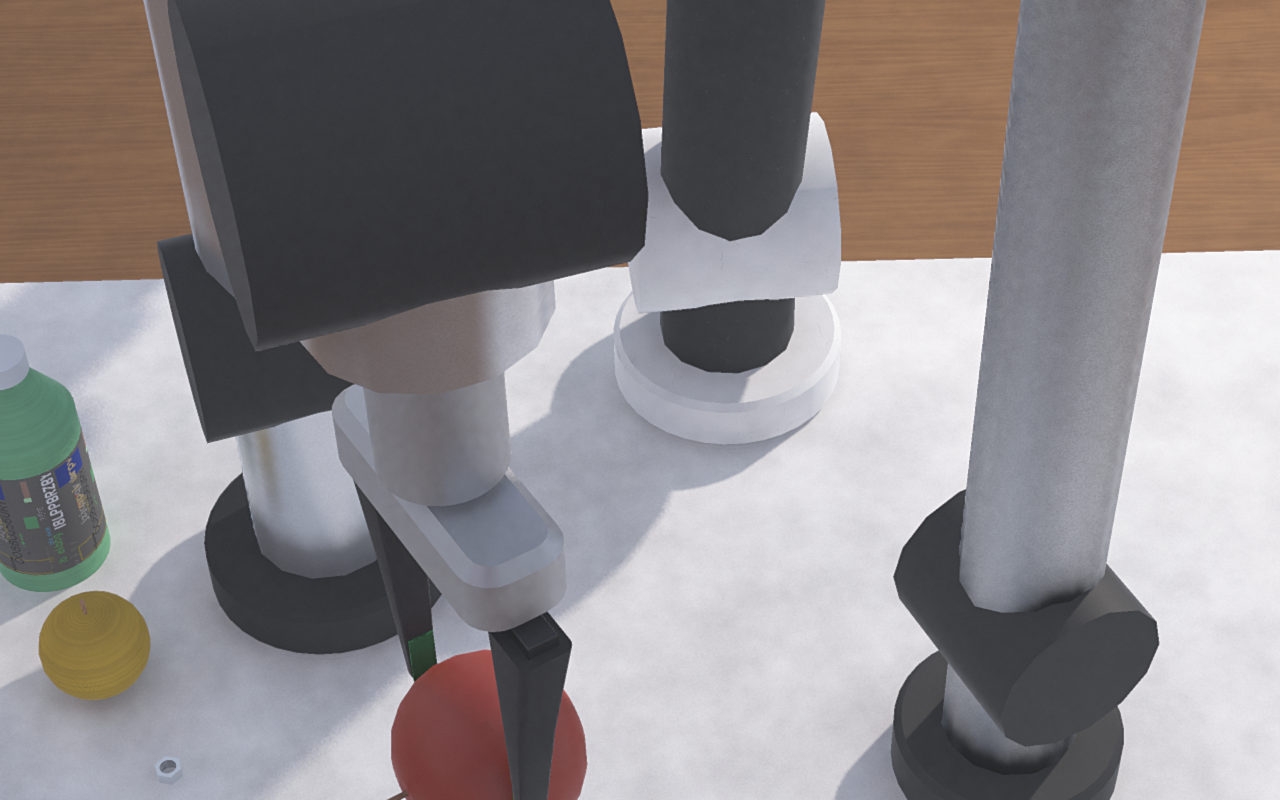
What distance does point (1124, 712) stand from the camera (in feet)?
4.336

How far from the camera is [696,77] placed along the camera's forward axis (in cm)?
125.3

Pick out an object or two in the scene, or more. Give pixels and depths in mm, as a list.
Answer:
- nut (168, 764): 1308 mm

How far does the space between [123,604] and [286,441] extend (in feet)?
0.464

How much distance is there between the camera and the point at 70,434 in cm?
134.0

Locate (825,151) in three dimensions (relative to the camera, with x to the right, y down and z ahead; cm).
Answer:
(10.5, -14.1, 138.3)

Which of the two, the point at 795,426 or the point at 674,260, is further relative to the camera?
the point at 795,426

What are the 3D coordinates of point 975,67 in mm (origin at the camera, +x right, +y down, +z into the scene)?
(378, -375, 2743)

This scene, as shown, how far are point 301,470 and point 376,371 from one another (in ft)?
1.874

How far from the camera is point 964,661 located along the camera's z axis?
1.186 meters

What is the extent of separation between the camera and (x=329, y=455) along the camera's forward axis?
50.76 inches

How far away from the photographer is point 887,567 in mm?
1398

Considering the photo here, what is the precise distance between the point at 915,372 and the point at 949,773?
1.085 feet

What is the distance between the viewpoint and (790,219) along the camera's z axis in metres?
1.376

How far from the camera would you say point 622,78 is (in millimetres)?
680

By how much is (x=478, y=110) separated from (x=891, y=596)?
0.760 meters

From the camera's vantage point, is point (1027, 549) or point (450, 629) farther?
point (450, 629)

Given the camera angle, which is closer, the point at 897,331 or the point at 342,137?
the point at 342,137
